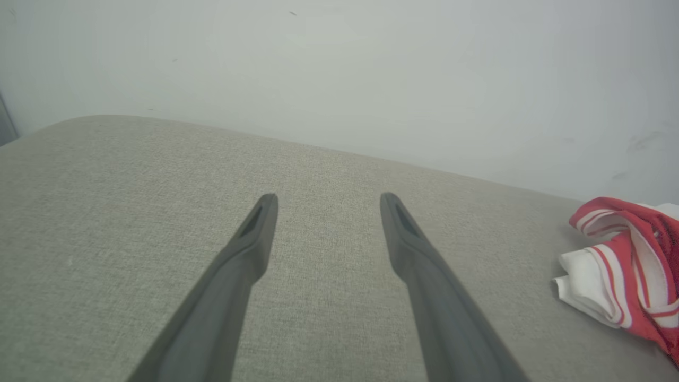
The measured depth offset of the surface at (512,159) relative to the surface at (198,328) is 0.528 meters.
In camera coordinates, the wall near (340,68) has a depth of 0.482 meters.
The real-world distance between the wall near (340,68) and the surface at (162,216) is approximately 0.392 meters.
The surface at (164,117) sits 0.532 meters from the camera.
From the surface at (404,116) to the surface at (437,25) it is 0.169 meters.
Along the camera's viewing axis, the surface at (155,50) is 0.464 meters out.
